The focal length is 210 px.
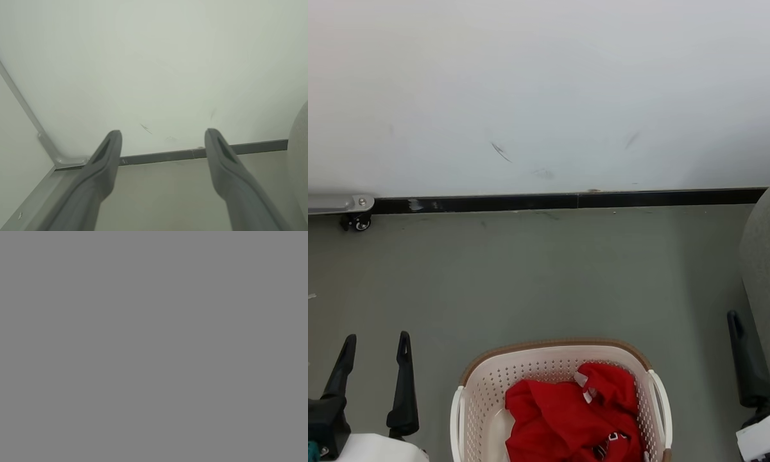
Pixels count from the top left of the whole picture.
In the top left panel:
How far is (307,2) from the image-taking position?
0.560 meters

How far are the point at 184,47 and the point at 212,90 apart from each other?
6.60 inches

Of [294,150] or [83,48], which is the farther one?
[83,48]

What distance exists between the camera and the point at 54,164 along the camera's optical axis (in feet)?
3.256

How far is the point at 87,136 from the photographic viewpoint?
0.943 m

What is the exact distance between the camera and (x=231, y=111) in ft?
2.448

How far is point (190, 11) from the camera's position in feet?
2.089

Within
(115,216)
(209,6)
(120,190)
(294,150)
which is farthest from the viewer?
(120,190)

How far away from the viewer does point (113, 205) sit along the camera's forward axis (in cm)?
77.7

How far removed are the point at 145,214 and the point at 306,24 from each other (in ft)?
2.428

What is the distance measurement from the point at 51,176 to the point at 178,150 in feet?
2.056

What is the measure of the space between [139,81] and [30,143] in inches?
22.64

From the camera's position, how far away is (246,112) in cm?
73.6

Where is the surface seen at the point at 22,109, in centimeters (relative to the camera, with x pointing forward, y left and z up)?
(93.0, 58.0, 2.7)

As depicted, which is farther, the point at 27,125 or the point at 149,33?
the point at 27,125

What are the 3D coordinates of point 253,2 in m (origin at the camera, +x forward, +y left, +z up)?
(0.590, -0.260, 0.296)

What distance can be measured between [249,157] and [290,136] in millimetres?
326

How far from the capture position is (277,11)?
58.6cm

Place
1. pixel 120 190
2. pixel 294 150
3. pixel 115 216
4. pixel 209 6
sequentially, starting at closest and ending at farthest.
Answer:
pixel 294 150
pixel 209 6
pixel 115 216
pixel 120 190

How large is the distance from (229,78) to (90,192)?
0.692 meters

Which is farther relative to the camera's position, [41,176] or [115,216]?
[41,176]

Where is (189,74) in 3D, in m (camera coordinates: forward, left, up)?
(0.720, -0.119, 0.132)

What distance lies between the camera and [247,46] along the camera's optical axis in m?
0.643
